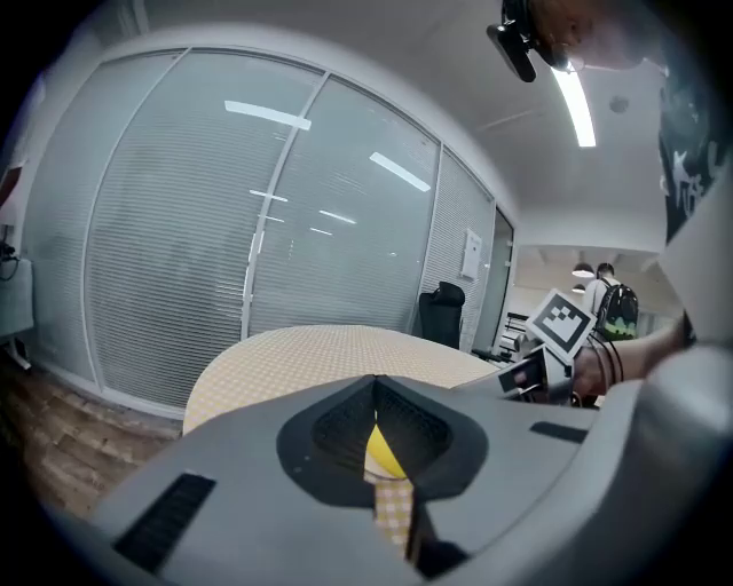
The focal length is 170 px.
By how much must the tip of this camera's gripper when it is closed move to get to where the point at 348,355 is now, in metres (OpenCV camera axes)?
(-0.079, 0.156, 0.446)

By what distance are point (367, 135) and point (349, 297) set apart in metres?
1.07

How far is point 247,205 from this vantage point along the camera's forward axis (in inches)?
26.87

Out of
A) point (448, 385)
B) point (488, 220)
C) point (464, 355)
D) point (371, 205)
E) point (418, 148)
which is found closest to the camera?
point (448, 385)

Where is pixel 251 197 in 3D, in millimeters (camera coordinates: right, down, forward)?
(-577, -467, 682)

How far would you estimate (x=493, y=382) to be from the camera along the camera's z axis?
143 mm

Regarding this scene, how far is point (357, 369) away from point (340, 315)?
1.850 feet

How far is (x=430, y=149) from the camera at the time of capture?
3.840 ft

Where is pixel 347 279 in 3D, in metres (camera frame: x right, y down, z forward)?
(-0.131, -0.078, 1.005)

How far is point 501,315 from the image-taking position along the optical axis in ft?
7.90

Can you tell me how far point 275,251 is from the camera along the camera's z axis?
78.9 centimetres

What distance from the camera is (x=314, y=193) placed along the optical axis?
32.77 inches

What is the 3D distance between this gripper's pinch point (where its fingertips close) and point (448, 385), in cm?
47.1

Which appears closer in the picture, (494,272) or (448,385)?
(448,385)

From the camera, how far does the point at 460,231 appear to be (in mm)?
1466

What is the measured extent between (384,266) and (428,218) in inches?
22.24

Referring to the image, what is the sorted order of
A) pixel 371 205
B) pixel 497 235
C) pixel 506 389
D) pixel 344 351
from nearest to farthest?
1. pixel 506 389
2. pixel 344 351
3. pixel 371 205
4. pixel 497 235

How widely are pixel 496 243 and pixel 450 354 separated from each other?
220.6cm

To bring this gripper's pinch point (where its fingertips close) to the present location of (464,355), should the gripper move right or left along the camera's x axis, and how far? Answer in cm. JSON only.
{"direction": "right", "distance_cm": 44.4}

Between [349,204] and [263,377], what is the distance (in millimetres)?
939

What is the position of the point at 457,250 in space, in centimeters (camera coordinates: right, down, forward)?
(80.7, -39.7, 147.0)

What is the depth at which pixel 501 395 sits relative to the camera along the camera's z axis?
13.4 centimetres

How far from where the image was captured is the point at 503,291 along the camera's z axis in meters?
2.35

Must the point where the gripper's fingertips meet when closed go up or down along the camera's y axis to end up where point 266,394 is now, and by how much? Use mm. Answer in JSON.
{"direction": "down", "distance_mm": 149}

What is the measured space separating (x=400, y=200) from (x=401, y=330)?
3.061 feet

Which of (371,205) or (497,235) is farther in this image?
(497,235)
